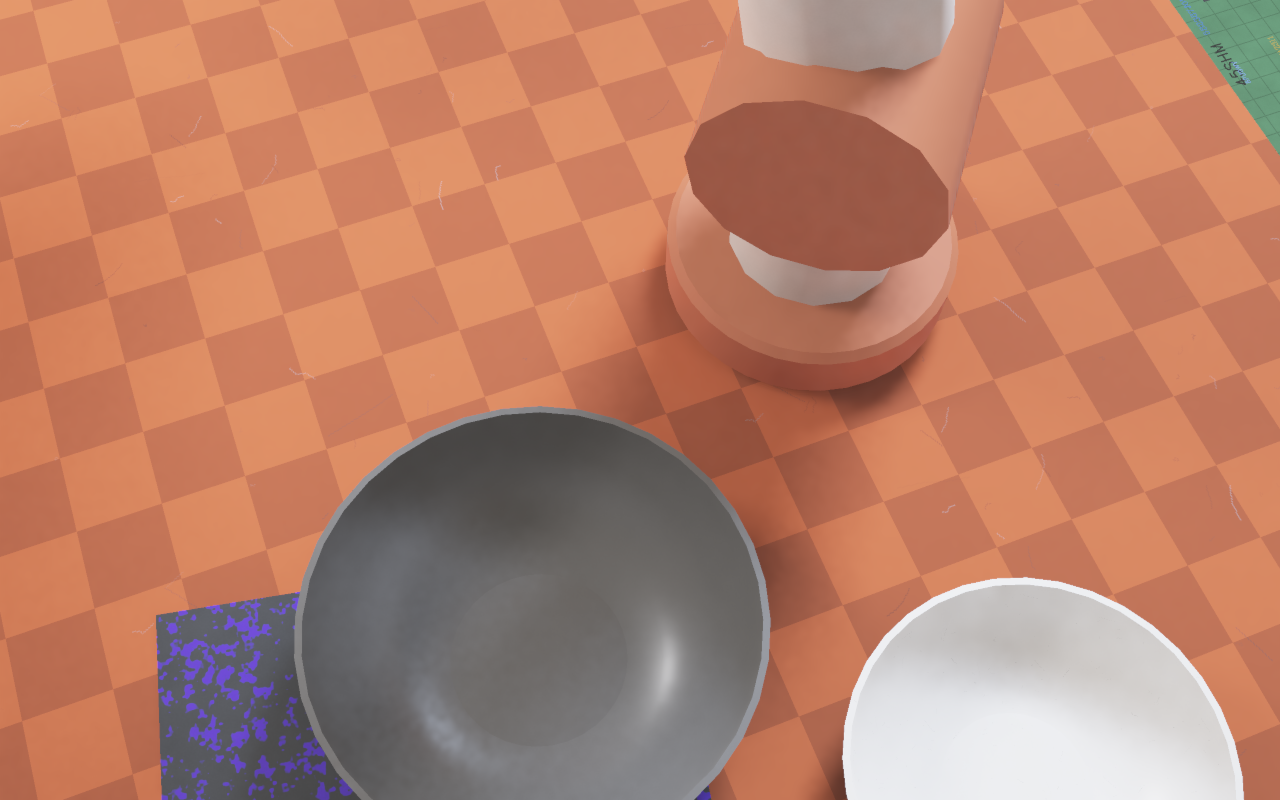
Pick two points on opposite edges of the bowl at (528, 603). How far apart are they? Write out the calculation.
True size: about 19.3 cm
Endpoints: (298, 603), (767, 603)
Size in pixels = 767 - 298 = 469 px
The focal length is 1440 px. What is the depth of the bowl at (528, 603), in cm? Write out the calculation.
Depth = focal length * true size / size in pixels = 1440 * 19.3 / 469 = 59.3 cm
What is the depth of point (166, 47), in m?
0.794
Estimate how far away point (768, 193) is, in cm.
58.9
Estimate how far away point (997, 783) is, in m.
0.619
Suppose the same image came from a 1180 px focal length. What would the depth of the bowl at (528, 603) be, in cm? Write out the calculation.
Depth = focal length * true size / size in pixels = 1180 * 19.3 / 469 = 48.6 cm
